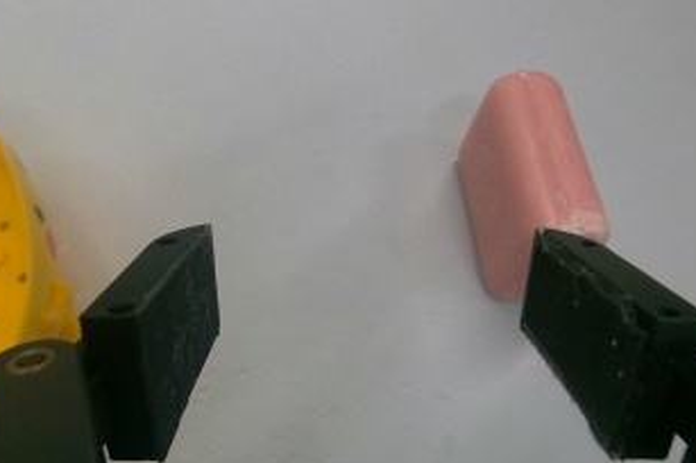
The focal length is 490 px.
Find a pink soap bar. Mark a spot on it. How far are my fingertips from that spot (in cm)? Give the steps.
Where the fingertips would meet: pixel (384, 281), depth ~ 11.2 cm
Pink soap bar: pixel (524, 171), depth ~ 17.3 cm
Forward = object depth - fingertip depth = 17.3 - 11.2 = 6.1 cm
Right of the fingertips ~ 5.5 cm
Down from the fingertips ~ -3.8 cm
Distance = sqrt(forward**2 + right**2 + down**2) = sqrt(6.1**2 + 5.5**2 + (-3.8)**2) = 9.0 cm
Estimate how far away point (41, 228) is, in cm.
15.3
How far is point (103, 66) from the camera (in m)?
0.244
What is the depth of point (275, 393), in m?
0.186
